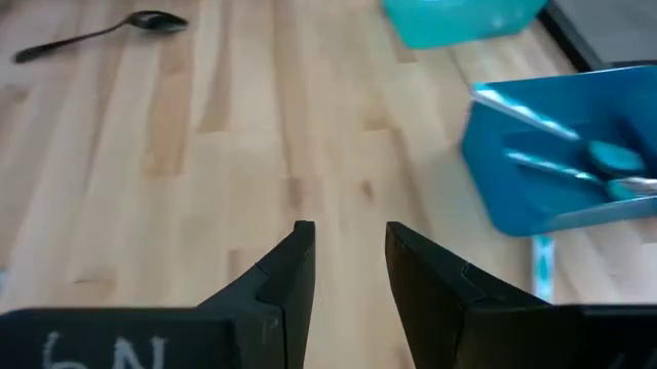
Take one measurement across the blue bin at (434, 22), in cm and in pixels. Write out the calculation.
True size: about 17.0 cm
Edges: (393, 24), (528, 24)
Apparent size = 528 - 393 = 135 px
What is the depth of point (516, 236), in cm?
28.3
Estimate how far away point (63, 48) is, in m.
0.407
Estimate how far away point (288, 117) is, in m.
0.354
